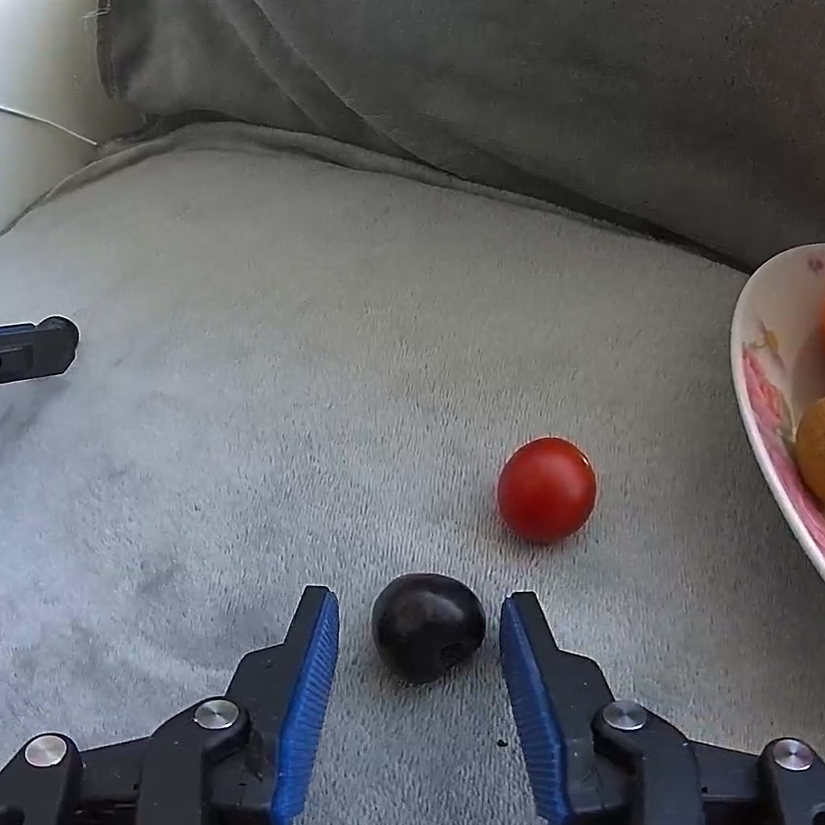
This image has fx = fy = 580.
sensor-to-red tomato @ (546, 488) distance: 13 centimeters
